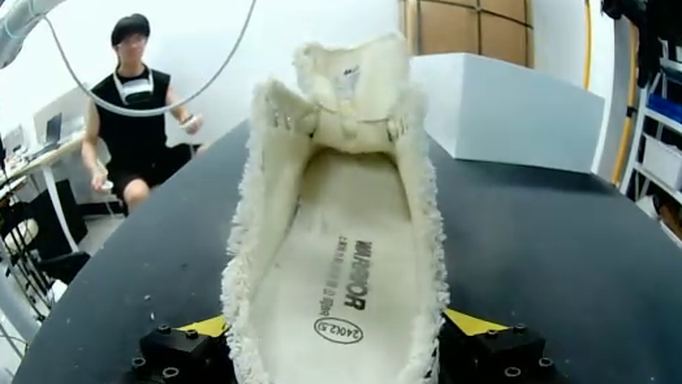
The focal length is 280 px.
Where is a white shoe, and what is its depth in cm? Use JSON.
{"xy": [336, 287], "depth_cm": 11.2}
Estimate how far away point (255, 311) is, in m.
0.088
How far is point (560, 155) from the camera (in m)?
0.329
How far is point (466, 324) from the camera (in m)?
0.087
